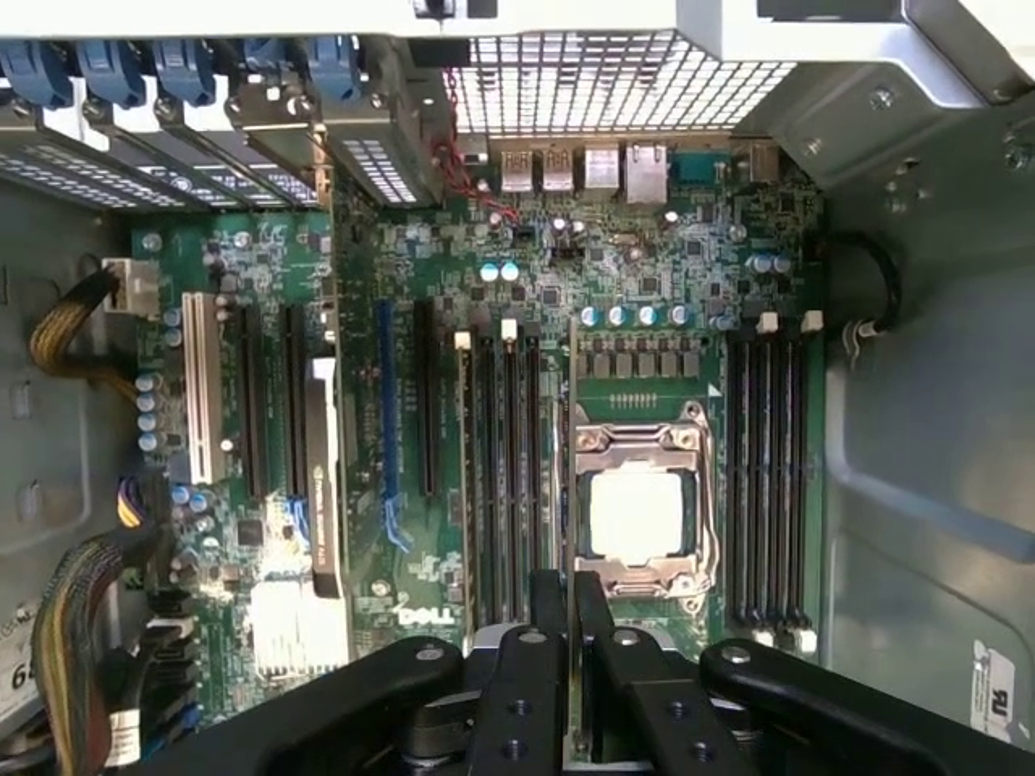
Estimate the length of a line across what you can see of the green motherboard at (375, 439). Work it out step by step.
Real size ≈ 26.5 cm
Opposite edges: (165, 469), (729, 391)
Size in the image = √((729 − 165)² + (469 − 391)²) = 569 px
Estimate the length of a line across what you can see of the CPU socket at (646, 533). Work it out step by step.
Real size ≈ 8.2 cm
Opposite edges: (645, 424), (648, 597)
Size in the image = √((648 − 645)² + (597 − 424)²) = 173 px
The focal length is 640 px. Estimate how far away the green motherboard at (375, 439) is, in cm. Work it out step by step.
Distance from the camera = focal length × real size / size in the image = 640 × 26.5 / 569 = 29.8 cm
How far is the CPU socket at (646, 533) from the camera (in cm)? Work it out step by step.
Distance from the camera = focal length × real size / size in the image = 640 × 8.2 / 173 = 30.3 cm
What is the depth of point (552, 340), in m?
0.30
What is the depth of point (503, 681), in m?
0.09
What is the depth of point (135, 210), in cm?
28.4
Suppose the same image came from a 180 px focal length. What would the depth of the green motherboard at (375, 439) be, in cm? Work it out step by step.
Distance from the camera = focal length × real size / size in the image = 180 × 26.5 / 569 = 8.4 cm
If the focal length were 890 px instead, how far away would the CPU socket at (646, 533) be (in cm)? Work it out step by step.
Distance from the camera = focal length × real size / size in the image = 890 × 8.2 / 173 = 42.2 cm
